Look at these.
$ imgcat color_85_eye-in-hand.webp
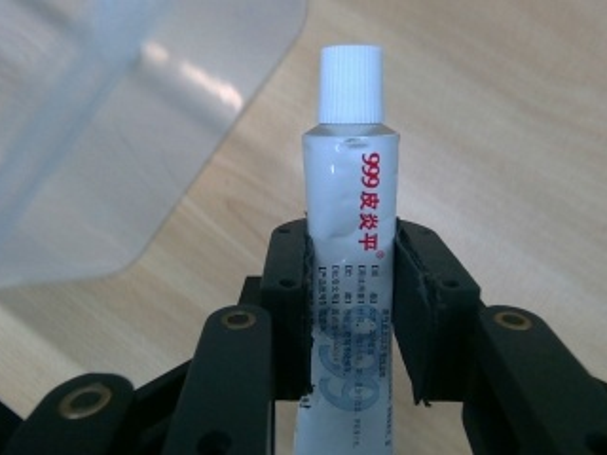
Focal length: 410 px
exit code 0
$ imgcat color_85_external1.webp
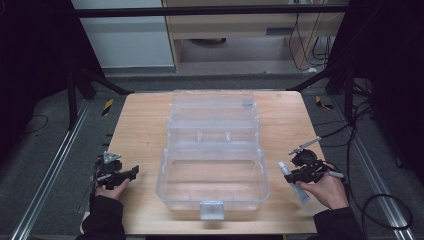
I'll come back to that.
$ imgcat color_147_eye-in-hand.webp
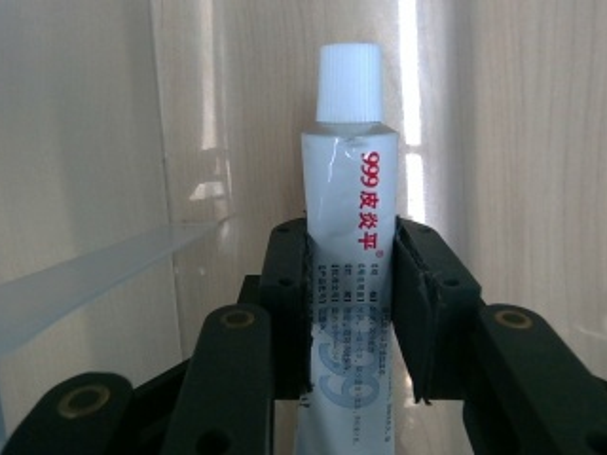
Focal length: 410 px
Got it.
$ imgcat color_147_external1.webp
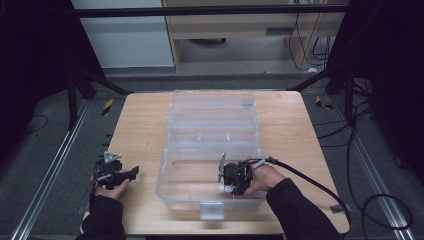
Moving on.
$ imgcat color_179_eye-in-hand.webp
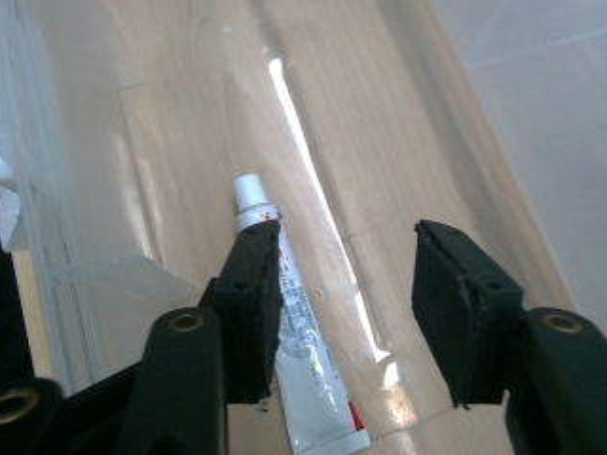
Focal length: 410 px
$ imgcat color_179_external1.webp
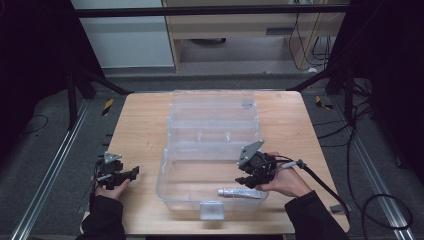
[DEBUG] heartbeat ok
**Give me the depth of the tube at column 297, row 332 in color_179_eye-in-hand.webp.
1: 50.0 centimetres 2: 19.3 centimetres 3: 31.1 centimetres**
2

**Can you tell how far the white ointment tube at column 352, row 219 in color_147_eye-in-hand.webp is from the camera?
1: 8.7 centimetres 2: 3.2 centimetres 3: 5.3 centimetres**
1

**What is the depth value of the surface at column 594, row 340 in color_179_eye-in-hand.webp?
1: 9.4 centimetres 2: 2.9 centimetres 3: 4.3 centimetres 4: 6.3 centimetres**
4

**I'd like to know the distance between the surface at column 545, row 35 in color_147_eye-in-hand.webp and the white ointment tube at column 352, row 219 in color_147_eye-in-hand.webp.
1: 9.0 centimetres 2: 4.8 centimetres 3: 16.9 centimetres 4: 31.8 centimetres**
1

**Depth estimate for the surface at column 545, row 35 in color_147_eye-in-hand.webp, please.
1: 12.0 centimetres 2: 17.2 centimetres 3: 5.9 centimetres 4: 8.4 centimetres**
1

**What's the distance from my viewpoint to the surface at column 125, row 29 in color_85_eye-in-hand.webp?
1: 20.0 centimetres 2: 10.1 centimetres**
1

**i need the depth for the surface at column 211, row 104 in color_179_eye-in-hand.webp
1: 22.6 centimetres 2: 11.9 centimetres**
1

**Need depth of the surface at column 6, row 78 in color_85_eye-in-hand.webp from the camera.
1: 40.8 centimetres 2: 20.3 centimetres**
2

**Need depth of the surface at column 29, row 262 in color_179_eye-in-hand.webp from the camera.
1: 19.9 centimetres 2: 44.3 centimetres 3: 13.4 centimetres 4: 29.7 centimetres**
1

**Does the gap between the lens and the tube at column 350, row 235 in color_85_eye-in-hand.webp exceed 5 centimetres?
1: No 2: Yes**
2

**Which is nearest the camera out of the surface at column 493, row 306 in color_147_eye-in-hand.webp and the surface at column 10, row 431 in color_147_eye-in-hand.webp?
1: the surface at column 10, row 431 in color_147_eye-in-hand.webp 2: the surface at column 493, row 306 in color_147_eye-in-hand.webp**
2

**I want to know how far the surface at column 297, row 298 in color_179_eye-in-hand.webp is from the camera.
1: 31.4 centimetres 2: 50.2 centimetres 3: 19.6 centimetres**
3

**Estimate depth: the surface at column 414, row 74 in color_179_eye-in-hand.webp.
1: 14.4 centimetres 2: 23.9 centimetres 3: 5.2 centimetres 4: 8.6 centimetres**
2

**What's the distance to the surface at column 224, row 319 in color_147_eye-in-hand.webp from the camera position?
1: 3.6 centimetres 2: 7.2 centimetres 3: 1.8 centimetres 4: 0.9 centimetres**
2

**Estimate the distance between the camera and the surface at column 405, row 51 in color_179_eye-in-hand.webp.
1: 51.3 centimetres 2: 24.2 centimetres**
2

